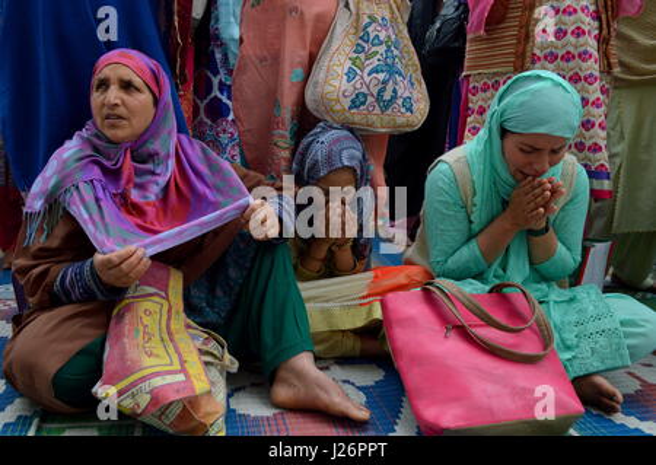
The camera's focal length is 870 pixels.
As far as I can tell, the purple garment at column 136, row 180 is 1.94 m from the camera.
Along the camera's viewing axis, the pink tote bag at column 478, row 362 is 1.82 m out.
The distance from the camera to the yellow patterned bag at column 165, row 360 is 1.76 m.
Looking at the spot at pixel column 28, row 337 and the turquoise headscarf at column 490, row 162, the one further back is the turquoise headscarf at column 490, row 162.
The estimated distance from the yellow patterned bag at column 165, row 360 to the purple garment at column 136, row 180 is 0.43 m.
Taking depth into account, the pink tote bag at column 478, row 362 and the turquoise headscarf at column 490, row 162 are 0.53 m apart.
